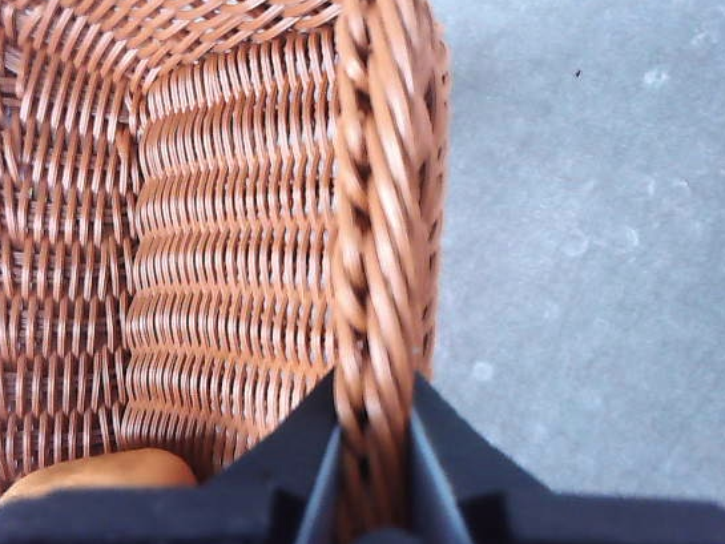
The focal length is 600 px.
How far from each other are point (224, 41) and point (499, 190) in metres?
0.180

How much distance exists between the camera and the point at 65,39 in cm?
21.6

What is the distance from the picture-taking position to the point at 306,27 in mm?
204

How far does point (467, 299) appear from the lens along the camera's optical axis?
0.331 metres

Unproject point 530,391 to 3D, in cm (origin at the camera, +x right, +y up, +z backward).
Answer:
(8.6, -6.2, -30.8)

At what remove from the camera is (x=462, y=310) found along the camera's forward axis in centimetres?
33.1

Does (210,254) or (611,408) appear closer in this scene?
(210,254)

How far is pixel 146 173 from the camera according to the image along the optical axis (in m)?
0.240

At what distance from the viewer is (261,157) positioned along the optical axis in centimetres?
20.8

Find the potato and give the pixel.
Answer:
(96, 471)

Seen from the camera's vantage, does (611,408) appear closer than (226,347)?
No

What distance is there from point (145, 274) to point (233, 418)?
0.072 meters

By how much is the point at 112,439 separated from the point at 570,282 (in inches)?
8.92

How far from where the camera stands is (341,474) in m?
0.106

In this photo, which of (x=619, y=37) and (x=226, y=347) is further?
(x=619, y=37)

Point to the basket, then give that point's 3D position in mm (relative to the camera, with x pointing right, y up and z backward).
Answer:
[210, 210], at (-55, 22, -217)

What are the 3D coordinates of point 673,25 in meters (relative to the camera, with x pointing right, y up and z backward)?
(0.172, 0.136, -0.325)

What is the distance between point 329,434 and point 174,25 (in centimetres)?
17.2

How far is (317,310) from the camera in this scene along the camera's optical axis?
184 mm
